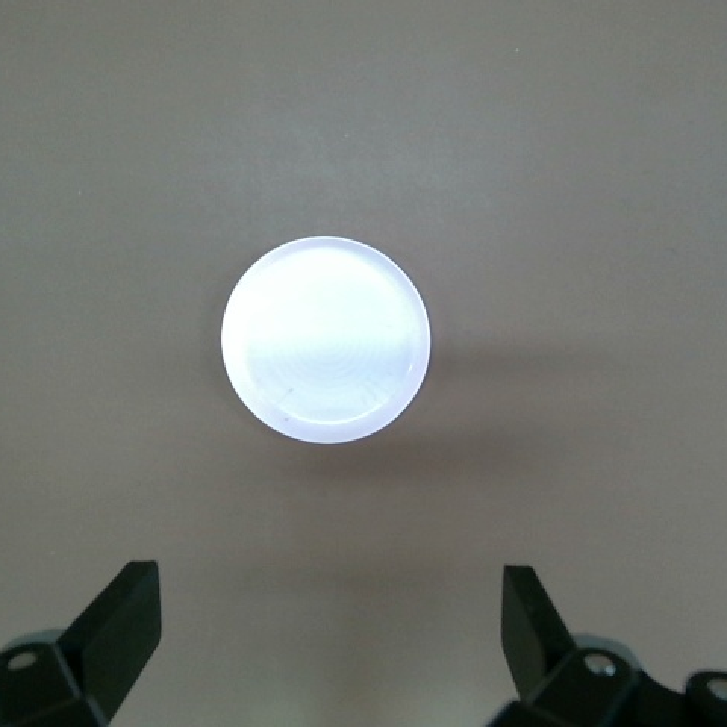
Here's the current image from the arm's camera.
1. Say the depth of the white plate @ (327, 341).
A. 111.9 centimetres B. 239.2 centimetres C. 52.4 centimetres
C.
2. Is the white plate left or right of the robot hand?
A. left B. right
A.
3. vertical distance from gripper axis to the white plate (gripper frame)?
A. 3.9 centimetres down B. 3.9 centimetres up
B.
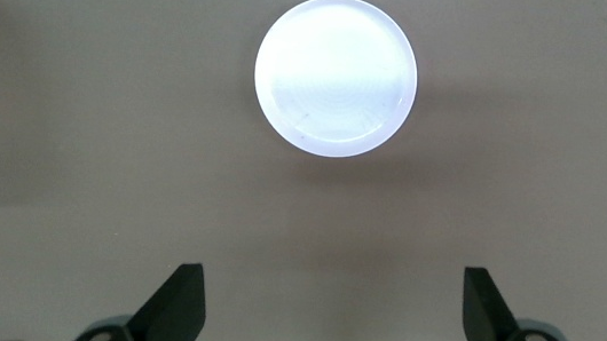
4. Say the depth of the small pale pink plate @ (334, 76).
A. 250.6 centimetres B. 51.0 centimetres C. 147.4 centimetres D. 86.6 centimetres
B.
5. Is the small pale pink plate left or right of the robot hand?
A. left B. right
A.
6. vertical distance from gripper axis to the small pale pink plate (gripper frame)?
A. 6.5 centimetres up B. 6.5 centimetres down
A.
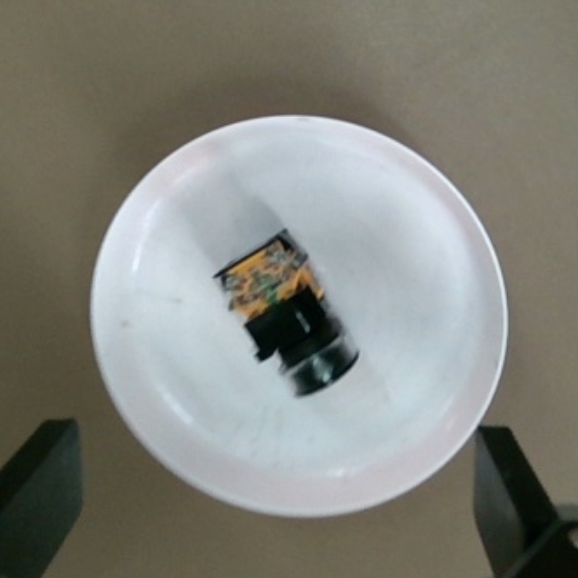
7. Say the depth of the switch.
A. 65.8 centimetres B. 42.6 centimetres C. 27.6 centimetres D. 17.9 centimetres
C.
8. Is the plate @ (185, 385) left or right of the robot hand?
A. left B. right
A.
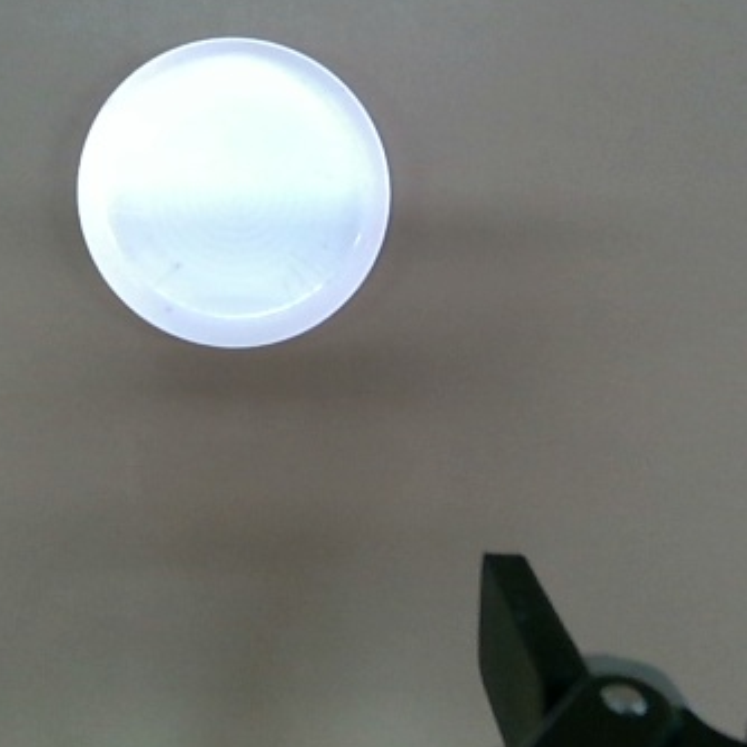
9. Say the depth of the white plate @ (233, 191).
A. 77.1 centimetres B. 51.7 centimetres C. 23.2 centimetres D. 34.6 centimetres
B.
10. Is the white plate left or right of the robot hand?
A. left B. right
A.
